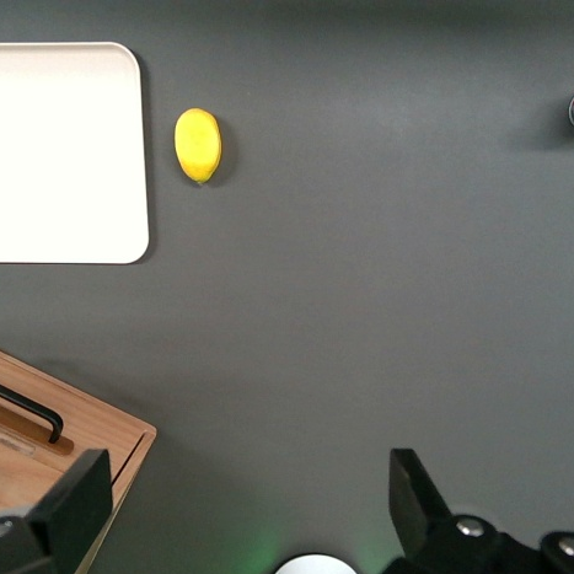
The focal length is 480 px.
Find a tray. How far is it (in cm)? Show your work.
Position in the image: (11, 141)
Opposite edges: (12, 43), (12, 262)
Size in the image = 262 − 43 = 219 px
True size ≈ 27.3 cm
Depth = focal length × true size ÷ size in the image = 480 × 27.3 ÷ 219 = 59.8 cm
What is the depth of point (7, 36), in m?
0.57
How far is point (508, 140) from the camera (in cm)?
58.9
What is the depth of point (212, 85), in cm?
58.2
